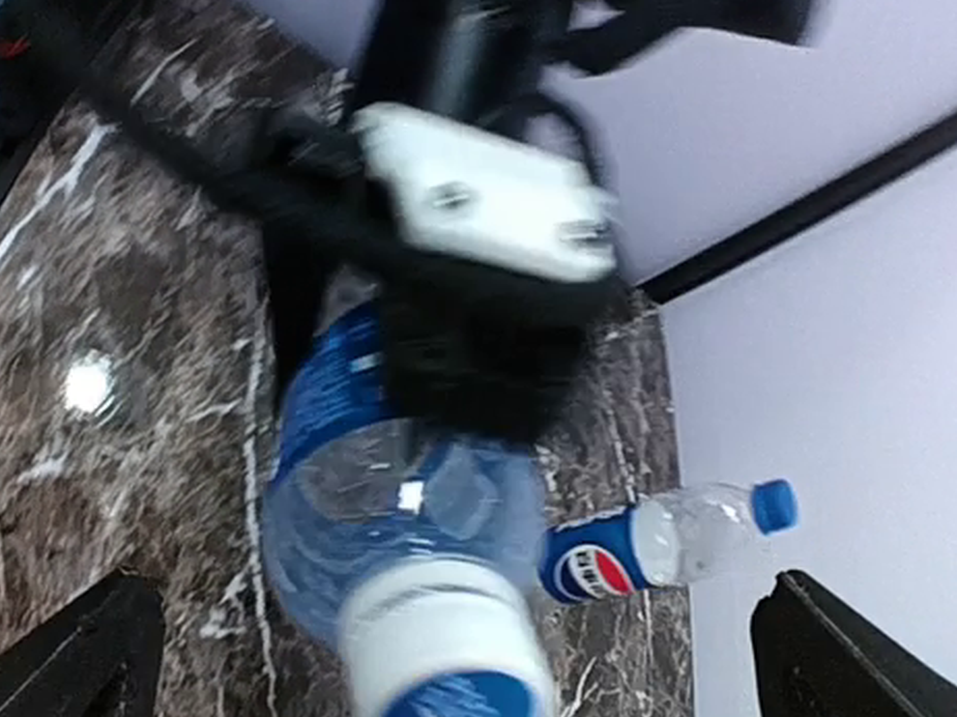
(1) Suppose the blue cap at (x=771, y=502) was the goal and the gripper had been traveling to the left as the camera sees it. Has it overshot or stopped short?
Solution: Overshot.
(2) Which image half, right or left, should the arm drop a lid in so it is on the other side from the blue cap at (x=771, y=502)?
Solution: Left.
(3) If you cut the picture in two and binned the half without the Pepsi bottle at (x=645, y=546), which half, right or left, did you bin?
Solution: Left.
